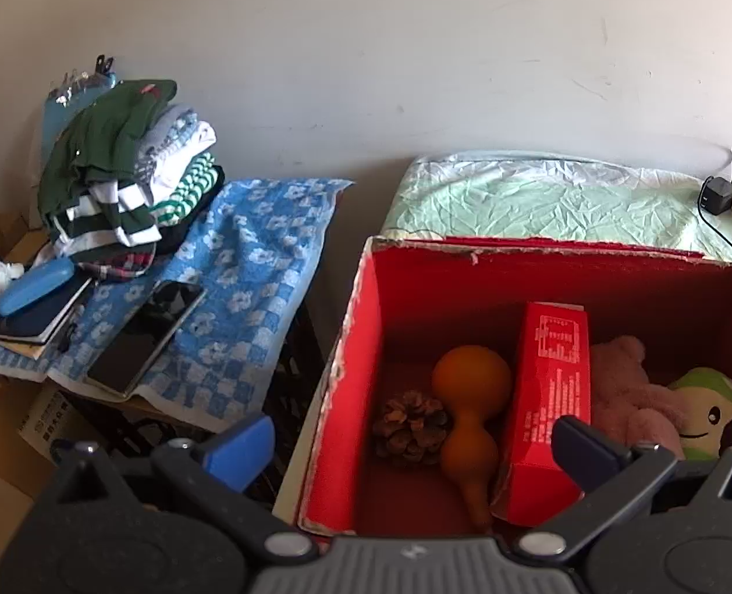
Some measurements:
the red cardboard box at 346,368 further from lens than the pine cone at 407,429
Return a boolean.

False

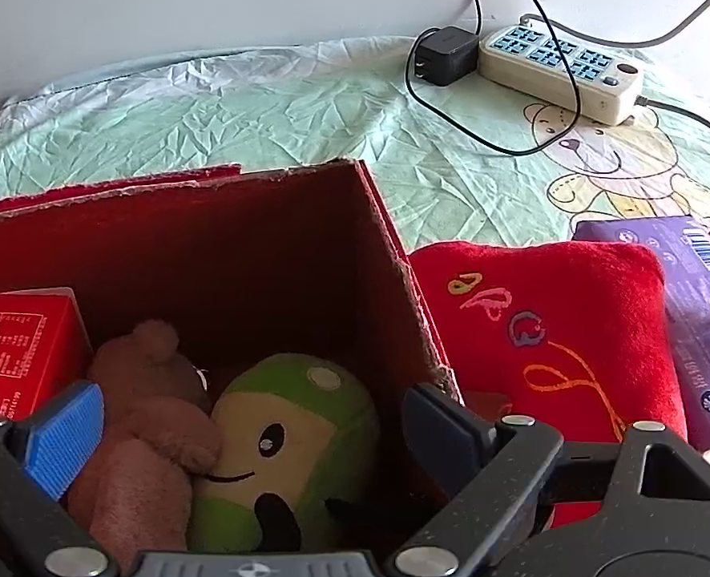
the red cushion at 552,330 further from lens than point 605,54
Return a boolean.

False

